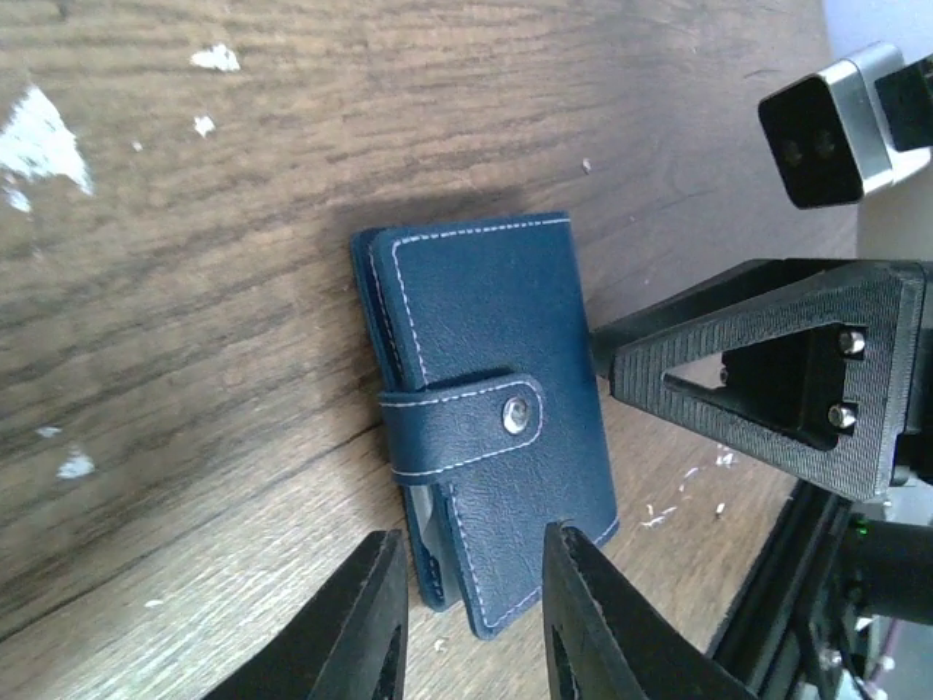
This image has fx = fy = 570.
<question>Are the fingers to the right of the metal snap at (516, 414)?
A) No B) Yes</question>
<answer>A</answer>
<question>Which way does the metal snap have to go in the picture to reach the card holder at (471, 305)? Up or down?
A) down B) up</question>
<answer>B</answer>
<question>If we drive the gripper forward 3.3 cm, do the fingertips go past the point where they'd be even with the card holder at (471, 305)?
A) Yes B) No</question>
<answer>B</answer>
